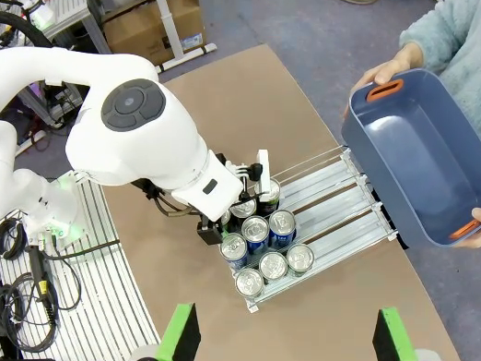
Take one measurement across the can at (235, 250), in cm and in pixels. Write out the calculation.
Actual size ≈ 4.7 cm
Edge pixels: (225, 258), (246, 243)
Apparent size = √((246 − 225)² + (258 − 243)²) = 26 px
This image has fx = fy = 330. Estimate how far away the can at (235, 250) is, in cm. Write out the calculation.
Distance from the camera = focal length × actual size ÷ apparent size = 330 × 4.7 ÷ 26 = 59.7 cm
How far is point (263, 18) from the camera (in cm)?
203.8
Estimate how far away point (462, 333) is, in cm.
158.7
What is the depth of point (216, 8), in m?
2.076
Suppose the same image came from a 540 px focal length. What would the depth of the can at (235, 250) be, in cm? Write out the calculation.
Distance from the camera = focal length × actual size ÷ apparent size = 540 × 4.7 ÷ 26 = 97.6 cm
